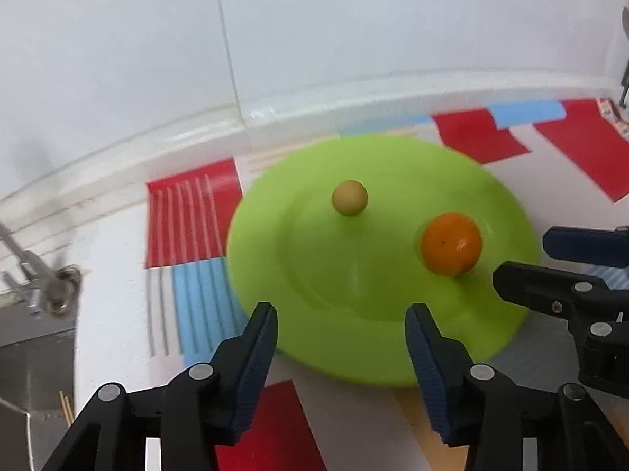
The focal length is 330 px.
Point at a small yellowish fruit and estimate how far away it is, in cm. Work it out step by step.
Position in the image: (349, 197)
Edges: (331, 198), (367, 198)
Apparent size = 367 - 331 = 36 px
Actual size ≈ 2.7 cm
Depth = focal length × actual size / apparent size = 330 × 2.7 / 36 = 24.8 cm
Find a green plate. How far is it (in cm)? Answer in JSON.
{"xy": [292, 293], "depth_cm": 19.3}
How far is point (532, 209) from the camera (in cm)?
25.4
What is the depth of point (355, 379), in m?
0.151
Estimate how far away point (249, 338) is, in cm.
9.5
